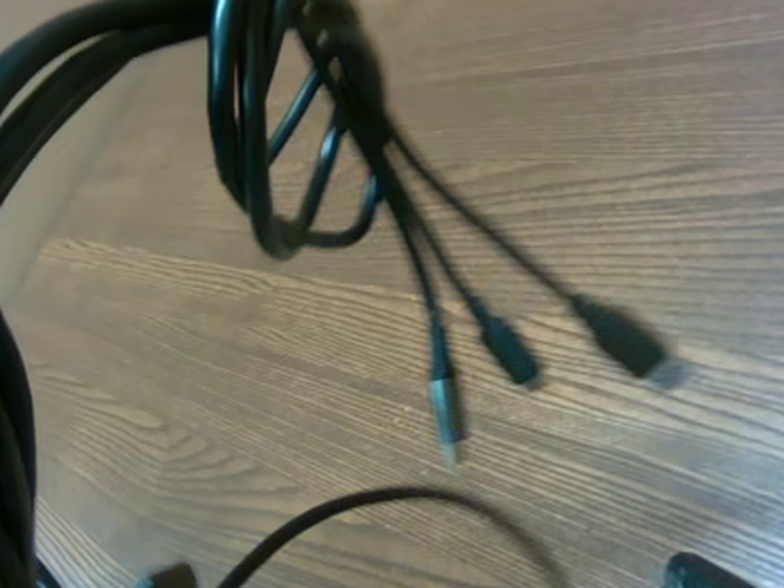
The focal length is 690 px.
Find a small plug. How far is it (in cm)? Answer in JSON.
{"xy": [624, 337], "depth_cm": 40.5}
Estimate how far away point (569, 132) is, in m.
0.501
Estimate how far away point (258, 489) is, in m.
0.521
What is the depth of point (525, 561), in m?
0.379
